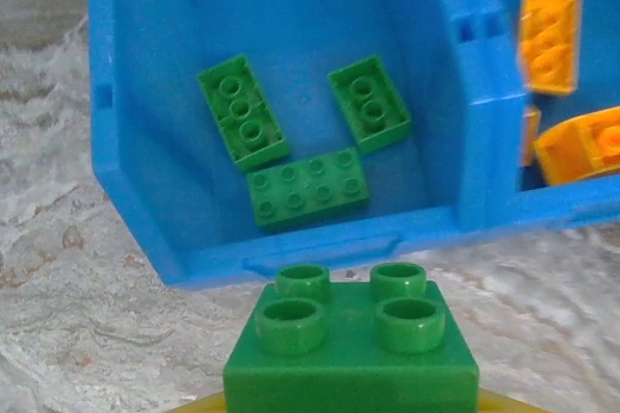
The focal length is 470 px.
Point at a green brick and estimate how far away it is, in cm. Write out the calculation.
Location: (376, 113)
Opposite edges: (353, 64), (389, 143)
Apparent size = √((389 - 353)² + (143 - 64)²) = 87 px
Real size ≈ 5.2 cm
Depth = focal length · real size / apparent size = 470 · 5.2 / 87 = 28.1 cm
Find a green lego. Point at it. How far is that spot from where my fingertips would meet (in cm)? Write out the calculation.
Where the fingertips would meet: pixel (350, 409), depth ≈ 9.3 cm
Green lego: pixel (353, 376), depth ≈ 5.8 cm
Forward = object depth - fingertip depth = 5.8 - 9.3 = -3.5 cm
Right of the fingertips ≈ 0.0 cm
Down from the fingertips ≈ -1.7 cm
Distance = √(forward² + right² + down²) = √((-3.5)² + 0.0² + (-1.7)²) = 3.9 cm
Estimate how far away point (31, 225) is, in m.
0.291
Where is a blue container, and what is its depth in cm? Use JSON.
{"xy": [307, 11], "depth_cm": 30.8}
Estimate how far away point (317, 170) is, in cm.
26.2
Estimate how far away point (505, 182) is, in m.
0.197
